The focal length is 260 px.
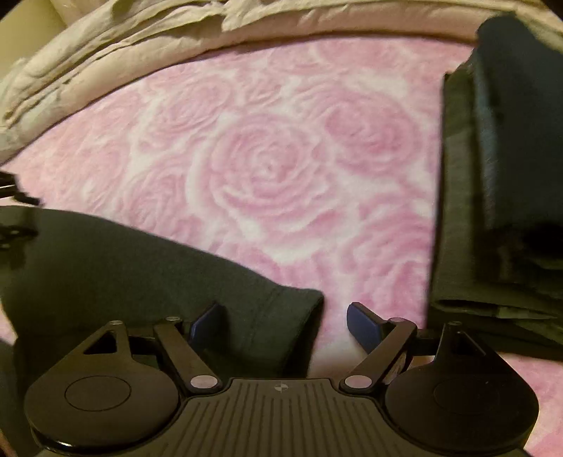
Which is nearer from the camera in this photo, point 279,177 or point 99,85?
point 279,177

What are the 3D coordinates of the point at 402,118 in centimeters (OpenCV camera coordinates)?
(11.4, -12.1, 21.1)

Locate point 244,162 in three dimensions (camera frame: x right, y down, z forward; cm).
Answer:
(-3.1, -7.4, 22.3)

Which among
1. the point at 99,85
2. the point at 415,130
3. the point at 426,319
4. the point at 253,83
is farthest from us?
the point at 99,85

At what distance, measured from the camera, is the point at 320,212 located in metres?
0.191

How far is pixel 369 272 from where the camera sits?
16.7cm

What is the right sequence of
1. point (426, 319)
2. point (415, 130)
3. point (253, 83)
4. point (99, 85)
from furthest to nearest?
point (99, 85) > point (253, 83) > point (415, 130) > point (426, 319)

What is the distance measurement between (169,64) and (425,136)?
0.400 m

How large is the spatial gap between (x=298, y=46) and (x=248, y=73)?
0.287 feet

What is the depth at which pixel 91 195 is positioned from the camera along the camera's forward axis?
0.262 m

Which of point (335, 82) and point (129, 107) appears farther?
point (129, 107)

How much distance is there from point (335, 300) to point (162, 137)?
0.826 feet

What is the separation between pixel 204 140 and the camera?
247 millimetres

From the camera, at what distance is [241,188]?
21.3cm

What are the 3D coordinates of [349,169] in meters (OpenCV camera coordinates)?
(0.055, -0.061, 0.199)

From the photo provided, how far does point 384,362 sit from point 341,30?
417 millimetres

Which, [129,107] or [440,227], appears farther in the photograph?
[129,107]

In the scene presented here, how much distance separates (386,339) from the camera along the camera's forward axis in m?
0.081

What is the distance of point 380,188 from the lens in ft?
0.617

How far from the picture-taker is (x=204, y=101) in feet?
0.902

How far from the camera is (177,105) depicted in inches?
11.24

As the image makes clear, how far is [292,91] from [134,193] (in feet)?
0.643

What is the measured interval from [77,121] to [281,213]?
0.484 m
